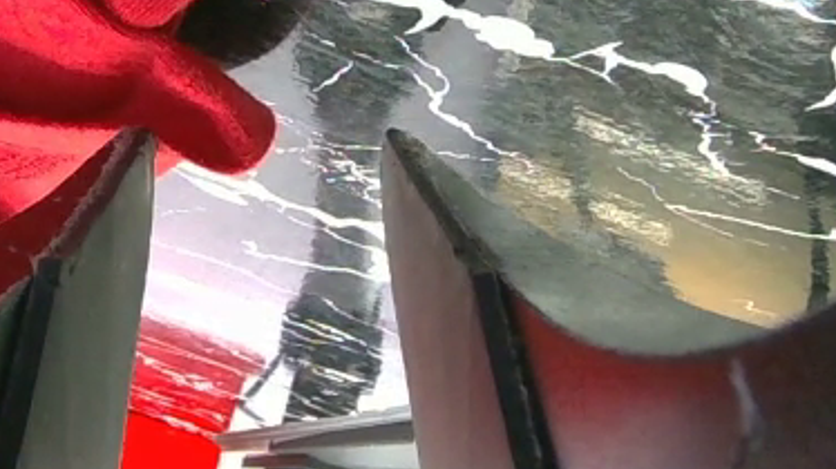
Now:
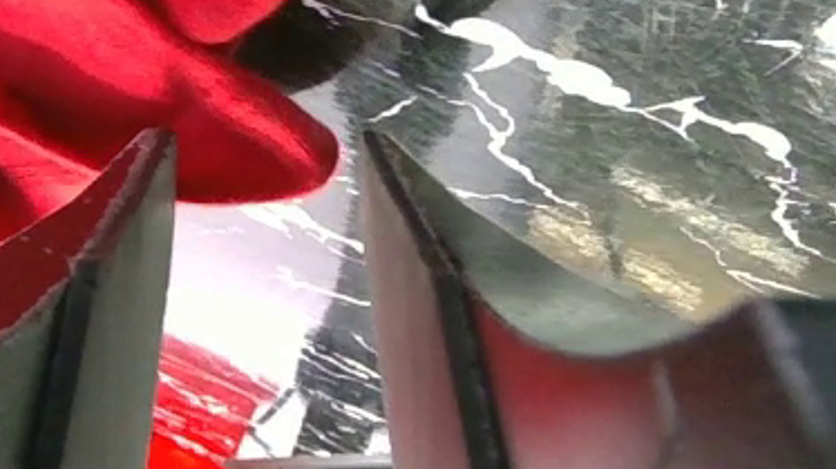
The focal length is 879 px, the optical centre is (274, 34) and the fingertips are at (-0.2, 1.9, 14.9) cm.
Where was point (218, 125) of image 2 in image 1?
[165, 105]
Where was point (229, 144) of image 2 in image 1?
[175, 122]
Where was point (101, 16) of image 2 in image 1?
[39, 8]
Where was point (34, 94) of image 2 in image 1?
out of view
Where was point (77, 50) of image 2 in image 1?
[20, 42]
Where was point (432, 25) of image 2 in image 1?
out of view
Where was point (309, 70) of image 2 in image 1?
[247, 46]
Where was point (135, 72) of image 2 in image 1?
[79, 60]
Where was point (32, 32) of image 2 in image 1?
out of view
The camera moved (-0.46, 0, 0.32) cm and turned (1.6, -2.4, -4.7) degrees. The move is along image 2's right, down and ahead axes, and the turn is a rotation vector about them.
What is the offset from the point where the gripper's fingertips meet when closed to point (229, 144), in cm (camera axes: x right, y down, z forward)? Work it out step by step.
Same point in image 1: (175, 122)
Lens distortion: small
Without the rotation = (175, 122) rotated by (-1.6, 2.4, 4.7) degrees = (204, 140)
Parallax in x = 204 - 229 = -25 px
Pixels from centre = 204 - 274 = -70 px
Depth = (focal length * move right - pixels from centre * move ahead) / parallax = (879 * (-0.46) - (-70) * 0.32) / (-25) = (-404.34 - (-22.4)) / (-25) = -381.94 / (-25) = 15.3 cm
Right of the camera = (x - centre x) * depth / focal length = (229 - 274) * 15.3 / 879 = -0.8 cm
Down from the camera = (y - centre y) * depth / focal length = (144 - 34) * 15.3 / 879 = 1.9 cm
From the fingertips = (right, down, depth) - fingertips = (-0.8, 1.9, 15.3) - (-0.2, 1.9, 14.9) = (-0.6, 0.0, 0.4) cm
Between the fingers? yes
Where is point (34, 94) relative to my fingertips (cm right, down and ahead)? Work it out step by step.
Same point in image 1: out of view, so can't triangulate
Estimated depth ~ 17.7 cm
Right of the camera = (x - centre x) * depth / focal length = (34 - 274) * 17.7 / 879 = -4.8 cm
Down from the camera = (y - centre y) * depth / focal length = (94 - 34) * 17.7 / 879 = 1.2 cm
From the fingertips = (right, down, depth) - fingertips = (-4.8, 1.2, 17.7) - (-0.2, 1.9, 14.9) = (-4.6, -0.7, 2.8) cm
Between the fingers? no
